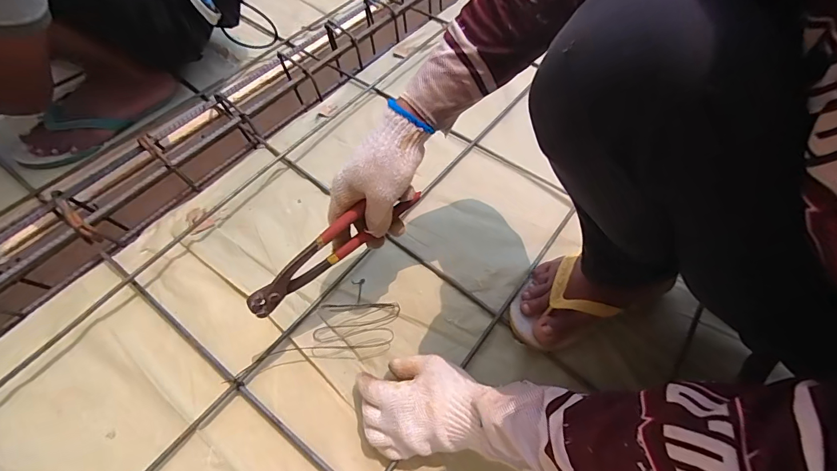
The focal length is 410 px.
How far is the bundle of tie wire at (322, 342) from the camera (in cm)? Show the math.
Opposite edges: (242, 378), (398, 305)
Physical span ≈ 21.9 cm
Span in the image = √((398 − 242)² + (378 − 305)²) = 172 px
Distance from the camera = focal length × physical span / span in the image = 410 × 21.9 / 172 = 52.2 cm
